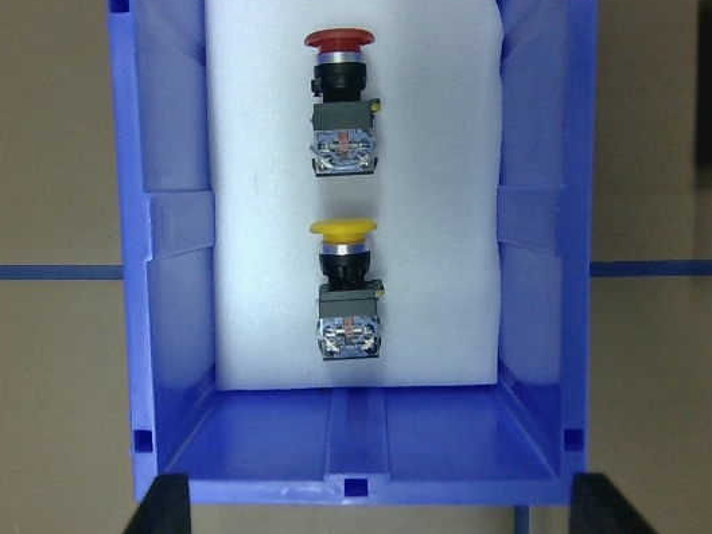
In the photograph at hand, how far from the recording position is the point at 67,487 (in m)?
0.442

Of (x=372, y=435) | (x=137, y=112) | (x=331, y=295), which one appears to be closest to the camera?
(x=137, y=112)

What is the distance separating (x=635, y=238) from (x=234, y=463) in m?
0.281

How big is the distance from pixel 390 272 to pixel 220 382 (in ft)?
0.428

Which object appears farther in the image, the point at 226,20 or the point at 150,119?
the point at 226,20

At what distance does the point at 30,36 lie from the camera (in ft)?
1.278

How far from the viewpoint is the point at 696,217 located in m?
0.401

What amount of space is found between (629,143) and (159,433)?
0.321 meters

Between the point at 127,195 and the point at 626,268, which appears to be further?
the point at 626,268

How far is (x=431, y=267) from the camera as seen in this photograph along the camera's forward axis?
0.392 metres

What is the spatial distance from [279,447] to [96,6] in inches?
11.35

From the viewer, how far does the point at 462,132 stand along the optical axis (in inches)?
14.98

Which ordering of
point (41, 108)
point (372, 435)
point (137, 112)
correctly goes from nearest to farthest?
1. point (137, 112)
2. point (372, 435)
3. point (41, 108)

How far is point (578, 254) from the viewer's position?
11.14 inches

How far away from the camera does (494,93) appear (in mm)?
376

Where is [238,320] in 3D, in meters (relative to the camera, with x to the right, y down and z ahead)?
(-0.073, 0.034, 0.392)

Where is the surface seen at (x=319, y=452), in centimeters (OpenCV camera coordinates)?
(-1.9, 9.4, 32.0)

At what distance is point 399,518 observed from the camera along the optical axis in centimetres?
43.9

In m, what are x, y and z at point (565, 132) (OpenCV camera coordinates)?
(0.092, -0.059, 0.277)

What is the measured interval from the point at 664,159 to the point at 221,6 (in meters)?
0.286

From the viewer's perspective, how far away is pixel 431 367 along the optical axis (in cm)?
39.4

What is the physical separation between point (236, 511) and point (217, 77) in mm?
291

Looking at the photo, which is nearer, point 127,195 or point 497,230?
point 127,195
